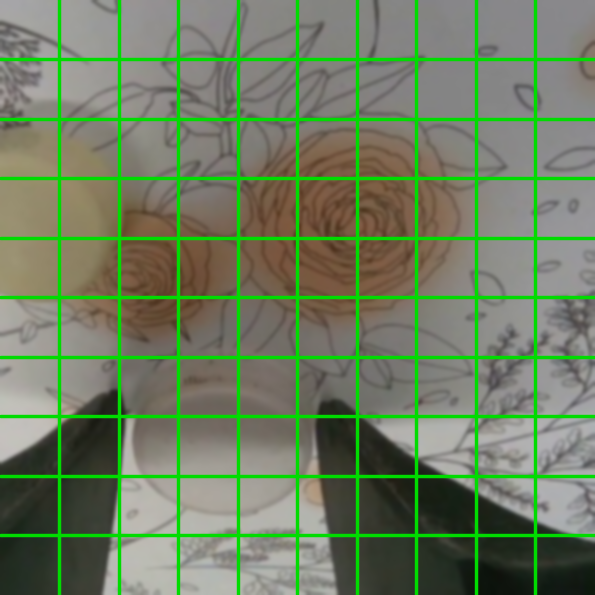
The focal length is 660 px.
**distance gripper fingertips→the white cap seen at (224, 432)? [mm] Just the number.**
13

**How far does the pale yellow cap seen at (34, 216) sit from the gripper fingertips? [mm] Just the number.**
61

